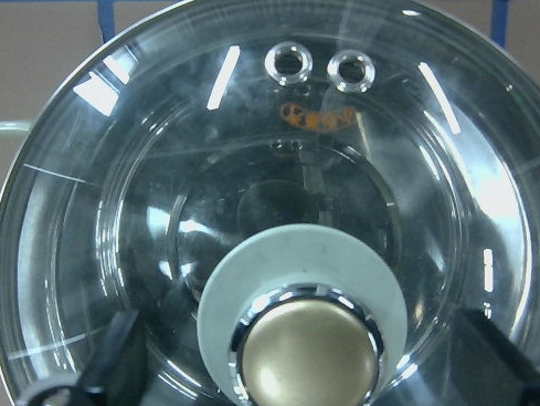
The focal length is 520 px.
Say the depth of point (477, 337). Somewhere near 12.9 centimetres.
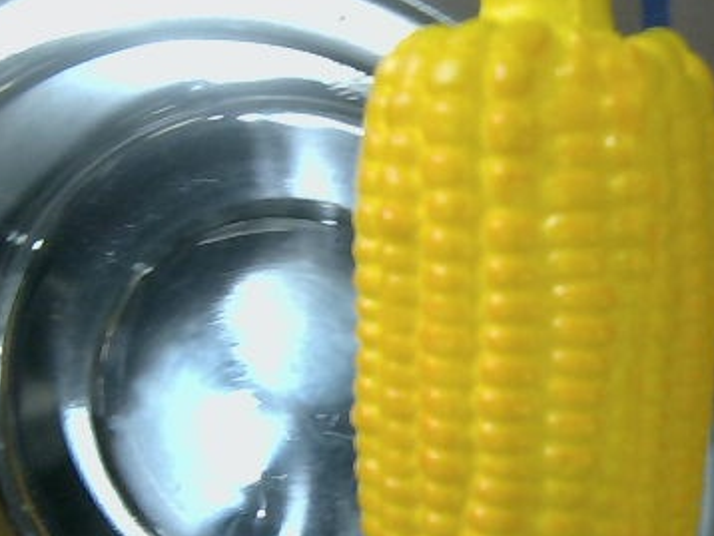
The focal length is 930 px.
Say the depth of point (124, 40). Somewhere near 23.5 centimetres.
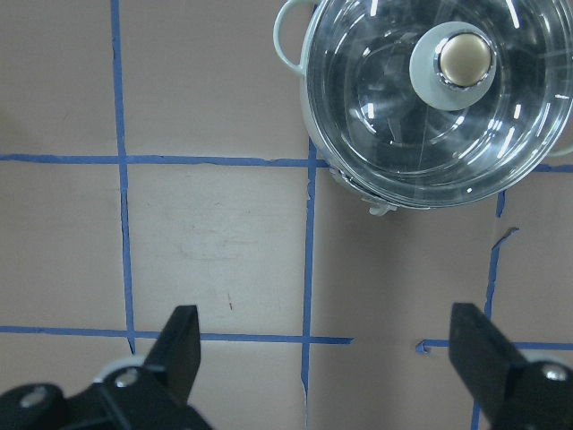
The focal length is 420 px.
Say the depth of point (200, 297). Somewhere near 55.6 centimetres.
